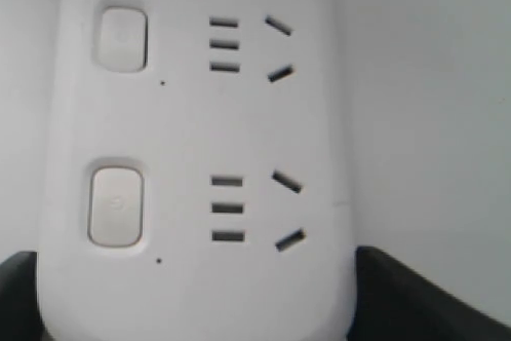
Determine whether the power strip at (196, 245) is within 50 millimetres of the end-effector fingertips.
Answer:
Yes.
